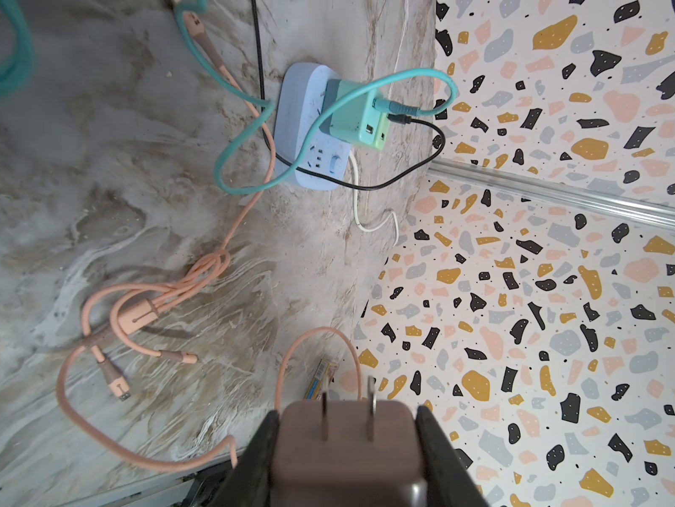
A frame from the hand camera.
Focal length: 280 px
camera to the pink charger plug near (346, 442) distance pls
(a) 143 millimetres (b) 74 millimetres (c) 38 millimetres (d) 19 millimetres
b

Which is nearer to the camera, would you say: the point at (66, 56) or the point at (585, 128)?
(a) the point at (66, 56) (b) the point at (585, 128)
a

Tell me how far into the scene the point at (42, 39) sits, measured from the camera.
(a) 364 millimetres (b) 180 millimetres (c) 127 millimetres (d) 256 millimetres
c

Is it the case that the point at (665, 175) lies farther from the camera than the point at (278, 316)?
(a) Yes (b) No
a

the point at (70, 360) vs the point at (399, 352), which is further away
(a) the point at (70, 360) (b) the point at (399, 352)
b

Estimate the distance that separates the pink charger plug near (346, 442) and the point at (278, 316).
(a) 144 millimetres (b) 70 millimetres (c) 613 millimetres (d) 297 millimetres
d

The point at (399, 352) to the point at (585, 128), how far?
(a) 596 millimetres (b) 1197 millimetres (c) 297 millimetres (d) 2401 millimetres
a

